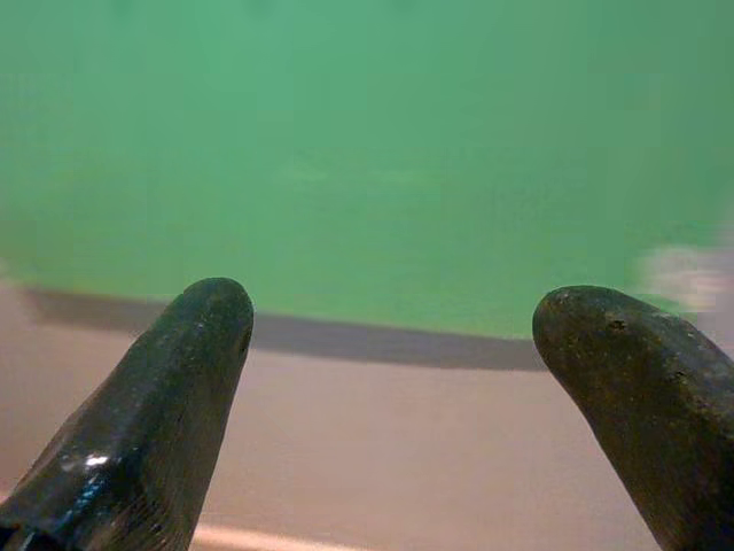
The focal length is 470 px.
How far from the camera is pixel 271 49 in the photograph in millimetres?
299

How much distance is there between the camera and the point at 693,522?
6.4cm

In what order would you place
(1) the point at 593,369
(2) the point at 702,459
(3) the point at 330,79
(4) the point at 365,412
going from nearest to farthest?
(2) the point at 702,459, (1) the point at 593,369, (3) the point at 330,79, (4) the point at 365,412

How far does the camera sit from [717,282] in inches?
12.54

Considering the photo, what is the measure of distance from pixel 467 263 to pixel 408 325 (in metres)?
0.083

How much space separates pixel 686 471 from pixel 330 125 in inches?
11.52

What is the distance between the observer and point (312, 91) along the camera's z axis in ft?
1.013

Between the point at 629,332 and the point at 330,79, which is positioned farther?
the point at 330,79

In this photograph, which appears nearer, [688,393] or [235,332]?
[688,393]

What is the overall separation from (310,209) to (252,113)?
0.263ft

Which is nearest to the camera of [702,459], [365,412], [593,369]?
[702,459]

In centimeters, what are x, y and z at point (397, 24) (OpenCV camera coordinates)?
(2.1, -14.5, 27.5)

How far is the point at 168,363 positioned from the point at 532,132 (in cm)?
28.1

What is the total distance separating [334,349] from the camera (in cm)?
47.3

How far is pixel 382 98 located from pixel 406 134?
28 mm

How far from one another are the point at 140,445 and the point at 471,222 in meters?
0.305

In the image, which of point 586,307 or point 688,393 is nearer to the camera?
point 688,393

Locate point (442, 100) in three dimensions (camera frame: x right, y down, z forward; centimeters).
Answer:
(5.1, -10.7, 29.4)

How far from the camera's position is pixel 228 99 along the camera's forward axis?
0.325 meters

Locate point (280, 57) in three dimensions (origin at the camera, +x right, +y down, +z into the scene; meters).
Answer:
(-0.052, -0.137, 0.301)

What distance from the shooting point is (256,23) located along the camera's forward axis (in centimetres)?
29.2

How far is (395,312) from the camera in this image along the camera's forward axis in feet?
1.318

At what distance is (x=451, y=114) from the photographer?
0.297 m
